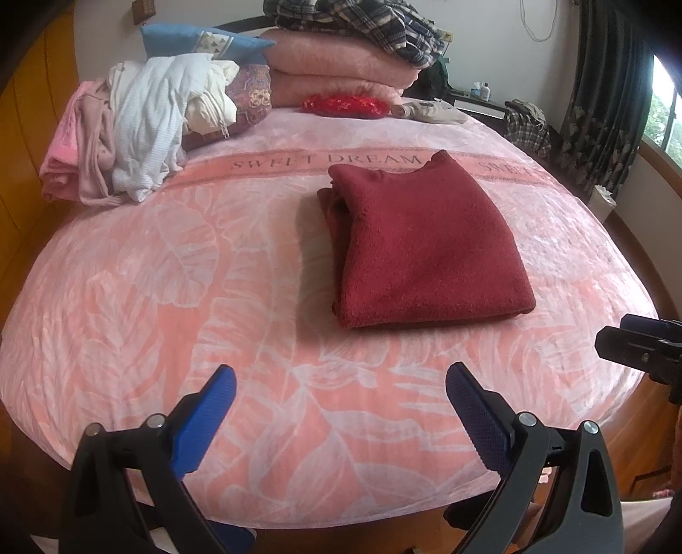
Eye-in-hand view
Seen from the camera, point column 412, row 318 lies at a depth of 241mm.
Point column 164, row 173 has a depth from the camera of 480mm.
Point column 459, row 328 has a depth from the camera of 267mm.
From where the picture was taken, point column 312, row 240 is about 349mm away.
